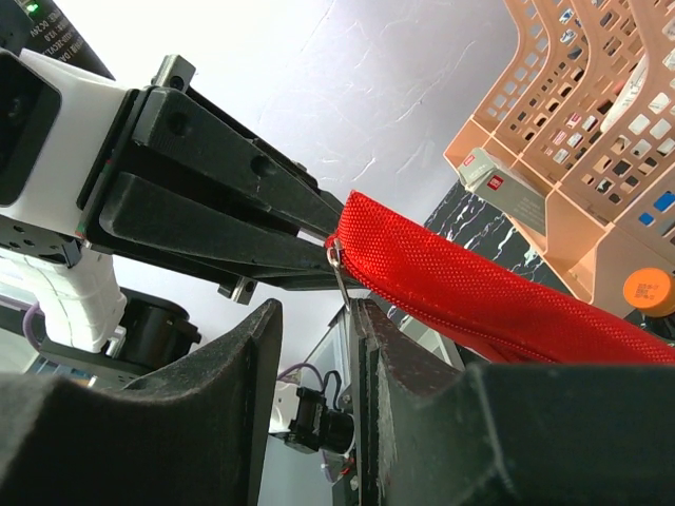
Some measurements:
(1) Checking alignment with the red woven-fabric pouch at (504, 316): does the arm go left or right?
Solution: Right
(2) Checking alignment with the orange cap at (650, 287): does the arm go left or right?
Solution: Right
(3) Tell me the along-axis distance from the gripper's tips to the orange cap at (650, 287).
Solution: 66 millimetres
